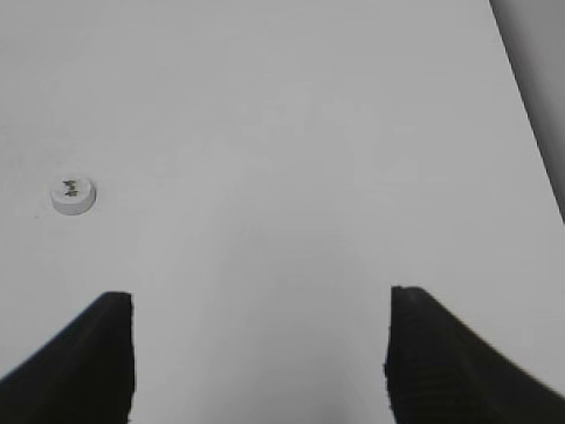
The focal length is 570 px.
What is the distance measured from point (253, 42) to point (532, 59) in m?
0.281

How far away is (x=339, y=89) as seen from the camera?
500 millimetres

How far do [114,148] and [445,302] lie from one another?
0.264 metres

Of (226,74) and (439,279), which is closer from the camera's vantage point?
(439,279)

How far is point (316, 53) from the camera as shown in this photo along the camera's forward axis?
0.524 metres

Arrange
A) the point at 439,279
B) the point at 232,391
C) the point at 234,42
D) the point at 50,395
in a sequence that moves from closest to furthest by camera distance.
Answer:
1. the point at 50,395
2. the point at 232,391
3. the point at 439,279
4. the point at 234,42

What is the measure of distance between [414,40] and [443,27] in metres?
0.041

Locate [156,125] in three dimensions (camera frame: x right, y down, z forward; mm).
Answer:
(-99, -68, 450)

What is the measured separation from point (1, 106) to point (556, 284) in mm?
431

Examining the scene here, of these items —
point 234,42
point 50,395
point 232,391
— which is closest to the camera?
point 50,395

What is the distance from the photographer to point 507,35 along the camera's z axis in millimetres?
635

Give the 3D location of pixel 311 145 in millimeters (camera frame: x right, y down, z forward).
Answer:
(23, -53, 458)

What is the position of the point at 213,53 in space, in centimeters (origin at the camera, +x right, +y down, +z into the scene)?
(-6.1, -14.0, 50.7)

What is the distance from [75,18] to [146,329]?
1.010 ft

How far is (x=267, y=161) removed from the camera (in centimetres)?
44.3

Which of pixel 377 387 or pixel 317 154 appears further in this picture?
pixel 317 154

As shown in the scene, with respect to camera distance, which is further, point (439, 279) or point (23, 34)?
point (23, 34)

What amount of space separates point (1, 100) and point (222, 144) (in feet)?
0.573

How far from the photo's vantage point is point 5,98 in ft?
1.463

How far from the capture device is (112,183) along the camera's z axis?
0.413 m

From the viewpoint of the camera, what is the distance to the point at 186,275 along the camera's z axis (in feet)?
1.237

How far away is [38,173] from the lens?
40.9 centimetres

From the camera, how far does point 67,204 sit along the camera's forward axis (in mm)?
385
